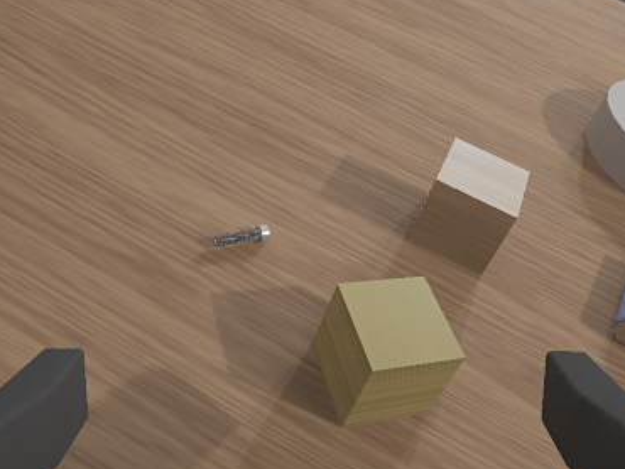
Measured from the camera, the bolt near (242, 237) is 25.0 cm away.
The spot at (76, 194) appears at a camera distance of 25.0 cm.
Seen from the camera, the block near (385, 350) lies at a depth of 19.8 cm.
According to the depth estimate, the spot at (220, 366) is 21.7 cm from the camera.
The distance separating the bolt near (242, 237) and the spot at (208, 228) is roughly 1.4 cm.
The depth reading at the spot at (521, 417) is 23.2 cm.
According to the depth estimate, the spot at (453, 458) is 21.5 cm from the camera.
